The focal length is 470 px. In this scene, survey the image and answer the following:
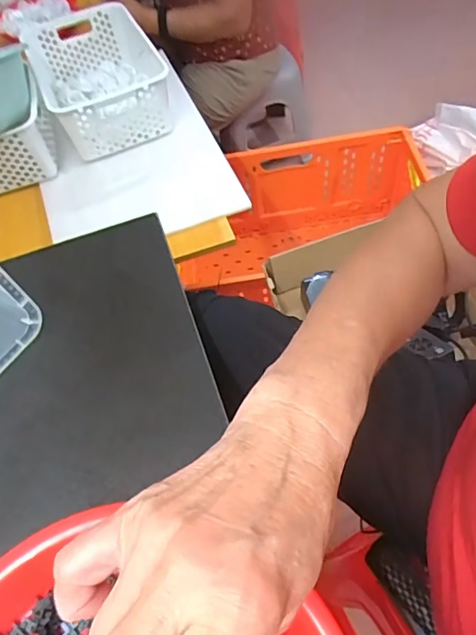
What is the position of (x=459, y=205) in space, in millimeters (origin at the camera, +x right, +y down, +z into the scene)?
(127, -64, 268)

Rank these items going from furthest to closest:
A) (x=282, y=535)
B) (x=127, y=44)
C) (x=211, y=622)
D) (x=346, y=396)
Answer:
1. (x=127, y=44)
2. (x=346, y=396)
3. (x=282, y=535)
4. (x=211, y=622)

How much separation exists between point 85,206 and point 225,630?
31.03 inches

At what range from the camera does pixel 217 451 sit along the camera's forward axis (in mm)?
198

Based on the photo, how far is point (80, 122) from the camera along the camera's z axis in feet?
2.604

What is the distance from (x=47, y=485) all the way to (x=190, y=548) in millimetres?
185

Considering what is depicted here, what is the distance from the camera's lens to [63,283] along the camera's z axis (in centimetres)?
39.8

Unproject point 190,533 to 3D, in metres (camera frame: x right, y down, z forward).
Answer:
(-0.016, 0.073, 0.156)

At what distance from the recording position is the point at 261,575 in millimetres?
147

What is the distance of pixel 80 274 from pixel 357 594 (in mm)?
506

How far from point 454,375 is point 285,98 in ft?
4.033

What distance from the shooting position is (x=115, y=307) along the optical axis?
382mm

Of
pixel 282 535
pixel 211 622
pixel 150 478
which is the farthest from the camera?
pixel 150 478

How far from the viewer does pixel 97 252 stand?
41.2 centimetres

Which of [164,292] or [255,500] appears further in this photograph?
[164,292]

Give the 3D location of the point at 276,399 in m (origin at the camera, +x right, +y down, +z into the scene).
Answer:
(0.017, 0.037, 0.210)

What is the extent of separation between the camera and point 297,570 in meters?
0.159

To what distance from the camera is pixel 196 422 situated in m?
0.317

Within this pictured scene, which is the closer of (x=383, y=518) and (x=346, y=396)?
(x=346, y=396)

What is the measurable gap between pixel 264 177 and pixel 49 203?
604 mm

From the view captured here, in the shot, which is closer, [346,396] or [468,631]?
[346,396]

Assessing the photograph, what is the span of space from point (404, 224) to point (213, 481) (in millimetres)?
208

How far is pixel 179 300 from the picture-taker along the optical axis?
37.1 cm
